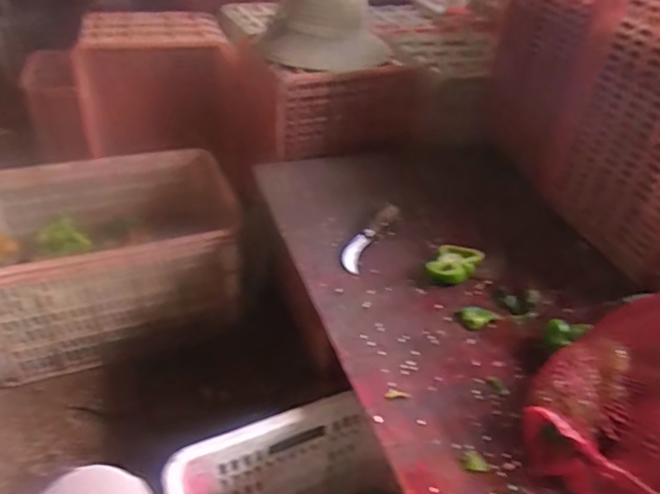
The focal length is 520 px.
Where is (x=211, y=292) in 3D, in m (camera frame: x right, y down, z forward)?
(-0.258, 0.100, 1.135)

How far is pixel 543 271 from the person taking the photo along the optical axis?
2.954ft

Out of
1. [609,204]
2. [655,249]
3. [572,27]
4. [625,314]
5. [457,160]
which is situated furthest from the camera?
[457,160]

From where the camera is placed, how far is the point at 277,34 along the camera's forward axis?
5.080 feet

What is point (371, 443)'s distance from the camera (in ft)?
2.608

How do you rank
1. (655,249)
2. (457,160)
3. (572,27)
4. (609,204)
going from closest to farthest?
(655,249) → (609,204) → (572,27) → (457,160)

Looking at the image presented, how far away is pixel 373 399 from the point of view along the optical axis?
0.621 metres

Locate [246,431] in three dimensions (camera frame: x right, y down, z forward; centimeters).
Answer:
(-10.3, 22.8, 64.4)

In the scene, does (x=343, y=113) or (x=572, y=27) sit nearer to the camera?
(x=572, y=27)

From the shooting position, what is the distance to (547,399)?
0.583 m

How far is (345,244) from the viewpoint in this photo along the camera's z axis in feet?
2.898

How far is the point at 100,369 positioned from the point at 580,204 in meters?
1.037

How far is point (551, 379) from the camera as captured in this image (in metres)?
0.594

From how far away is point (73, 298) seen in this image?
3.353ft

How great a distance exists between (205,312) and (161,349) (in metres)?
0.117

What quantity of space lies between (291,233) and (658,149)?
59.9cm

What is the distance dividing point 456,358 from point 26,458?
2.639 ft

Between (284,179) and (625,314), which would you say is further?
(284,179)

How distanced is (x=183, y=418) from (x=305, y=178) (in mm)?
562

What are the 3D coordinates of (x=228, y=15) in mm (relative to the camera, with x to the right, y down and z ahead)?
(-448, -1026, 2312)

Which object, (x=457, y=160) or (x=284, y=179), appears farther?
(x=457, y=160)

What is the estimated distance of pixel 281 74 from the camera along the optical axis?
1240 mm

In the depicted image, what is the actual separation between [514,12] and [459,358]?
950 mm
